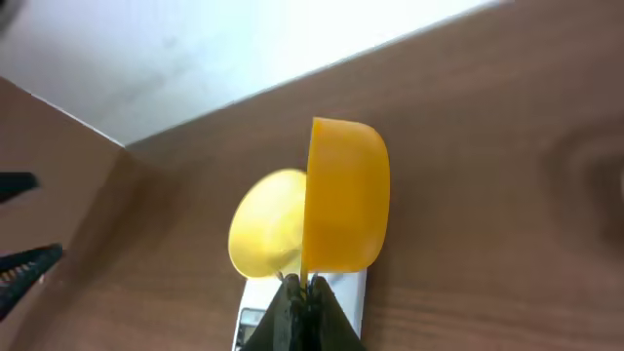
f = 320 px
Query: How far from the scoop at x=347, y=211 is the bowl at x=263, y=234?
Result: 27.9 cm
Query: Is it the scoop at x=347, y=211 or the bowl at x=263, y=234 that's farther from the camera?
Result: The bowl
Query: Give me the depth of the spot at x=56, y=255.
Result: 31.0 cm
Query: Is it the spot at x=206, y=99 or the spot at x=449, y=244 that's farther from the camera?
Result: The spot at x=206, y=99
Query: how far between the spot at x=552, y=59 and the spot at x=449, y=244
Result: 22.9 cm
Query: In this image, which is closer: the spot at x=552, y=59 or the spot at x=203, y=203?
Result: The spot at x=552, y=59
